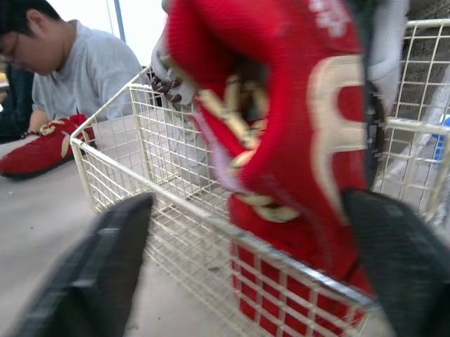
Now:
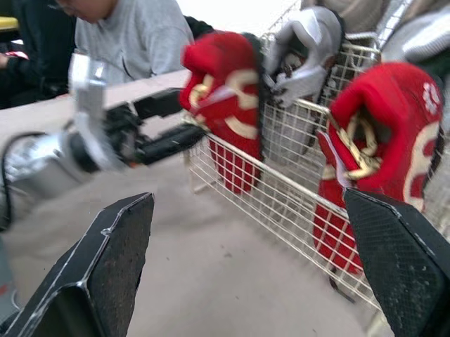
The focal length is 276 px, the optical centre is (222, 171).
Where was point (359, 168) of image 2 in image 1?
[244, 150]
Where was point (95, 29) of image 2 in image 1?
[50, 82]
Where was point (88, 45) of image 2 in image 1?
[45, 100]
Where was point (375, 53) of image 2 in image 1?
hidden
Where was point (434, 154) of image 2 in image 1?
[371, 125]
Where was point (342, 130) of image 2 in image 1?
[205, 93]
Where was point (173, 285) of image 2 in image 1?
out of view
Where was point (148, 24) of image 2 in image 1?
[98, 70]
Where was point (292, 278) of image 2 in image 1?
out of view
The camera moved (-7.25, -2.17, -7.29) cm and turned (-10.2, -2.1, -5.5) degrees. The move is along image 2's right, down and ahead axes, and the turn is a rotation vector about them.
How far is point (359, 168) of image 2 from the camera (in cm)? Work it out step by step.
Match in image 1: (244, 150)
Lens distortion: small
With the camera's turn undone = (244, 150) rotated by (10.2, 2.1, 5.5) degrees = (259, 102)
Shift in x = 259 - 359 = -100 px
Pixels from centre = 259 - 222 = 37 px
Depth = (focal length * move right - pixels from centre * move ahead) / shift = (276 * (-7.25) - 37 * (-7.29)) / (-100) = (-2001 - (-269.73)) / (-100) = -1731.27 / (-100) = 17.3 cm
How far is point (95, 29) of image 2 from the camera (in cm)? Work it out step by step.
Match in image 1: (50, 82)
Lens distortion: small
With the camera's turn undone = (50, 82) rotated by (10.2, 2.1, 5.5) degrees = (62, 9)
Shift in x = 62 - 95 = -33 px
Pixels from centre = 62 - 222 = -160 px
Depth = (focal length * move right - pixels from centre * move ahead) / shift = (276 * (-7.25) - (-160) * (-7.29)) / (-33) = (-2001 - 1166.4) / (-33) = -3167.4 / (-33) = 96.0 cm
